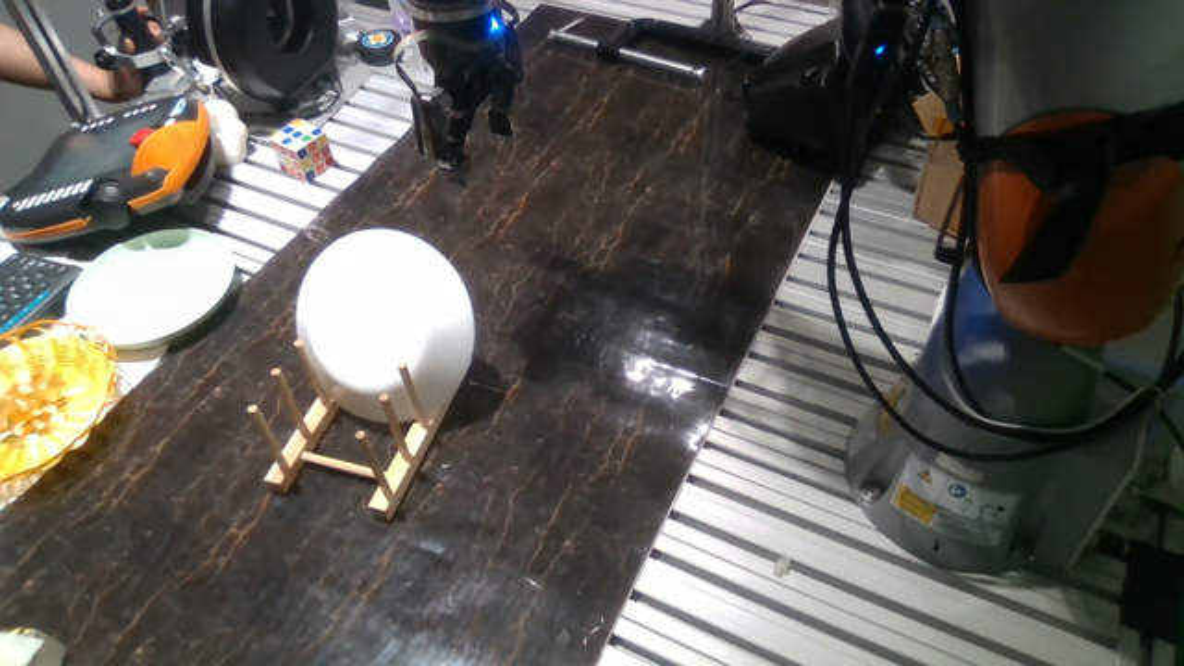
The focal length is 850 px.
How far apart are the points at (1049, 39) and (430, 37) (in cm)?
46.3
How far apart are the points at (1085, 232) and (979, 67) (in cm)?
11.2
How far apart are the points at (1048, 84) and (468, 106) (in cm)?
46.4
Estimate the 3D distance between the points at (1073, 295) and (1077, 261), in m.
0.020
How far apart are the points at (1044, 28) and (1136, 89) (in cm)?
5.5
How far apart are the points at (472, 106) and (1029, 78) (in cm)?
45.6
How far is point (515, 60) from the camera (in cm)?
80.6
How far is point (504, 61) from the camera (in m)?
0.812
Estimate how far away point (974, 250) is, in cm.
53.1
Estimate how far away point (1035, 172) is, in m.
0.473
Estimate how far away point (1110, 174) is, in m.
0.452
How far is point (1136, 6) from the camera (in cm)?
42.1
